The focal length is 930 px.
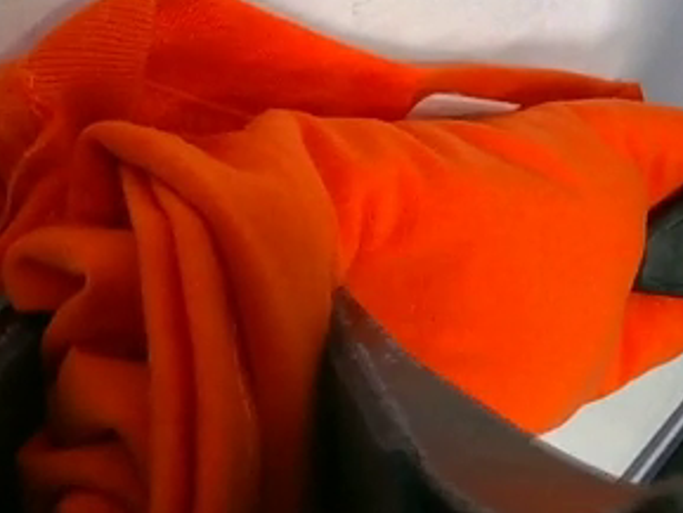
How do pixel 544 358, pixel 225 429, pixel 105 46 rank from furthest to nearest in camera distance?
pixel 544 358
pixel 105 46
pixel 225 429

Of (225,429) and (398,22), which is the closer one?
(225,429)

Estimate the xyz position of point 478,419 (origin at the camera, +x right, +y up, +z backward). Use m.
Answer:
(0.013, -0.016, -0.094)

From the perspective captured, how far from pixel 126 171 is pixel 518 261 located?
0.274 ft

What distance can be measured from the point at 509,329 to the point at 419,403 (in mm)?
83

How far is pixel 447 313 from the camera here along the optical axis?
0.17m

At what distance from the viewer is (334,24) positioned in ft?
0.59

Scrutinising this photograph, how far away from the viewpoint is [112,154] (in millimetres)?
120

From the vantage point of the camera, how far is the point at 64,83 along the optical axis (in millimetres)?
125

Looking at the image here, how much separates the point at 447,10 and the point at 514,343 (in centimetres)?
7.6

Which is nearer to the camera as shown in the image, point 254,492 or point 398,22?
point 254,492

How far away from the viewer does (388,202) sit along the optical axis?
15.2cm

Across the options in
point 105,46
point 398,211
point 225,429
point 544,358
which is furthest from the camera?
point 544,358

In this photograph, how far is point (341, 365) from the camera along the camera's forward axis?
110 millimetres

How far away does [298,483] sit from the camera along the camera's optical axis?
11.5 cm

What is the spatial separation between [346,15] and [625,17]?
0.398 feet

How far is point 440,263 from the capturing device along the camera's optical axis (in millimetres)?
162

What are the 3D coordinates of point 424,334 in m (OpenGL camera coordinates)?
(0.014, -0.013, -0.165)

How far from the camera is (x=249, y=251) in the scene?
11.4cm

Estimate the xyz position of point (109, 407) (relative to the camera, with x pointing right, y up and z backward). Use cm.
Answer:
(-2.8, -1.8, -11.0)

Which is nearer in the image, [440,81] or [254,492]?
[254,492]

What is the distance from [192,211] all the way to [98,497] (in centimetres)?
3.6

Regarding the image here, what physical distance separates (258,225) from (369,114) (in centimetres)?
7.3
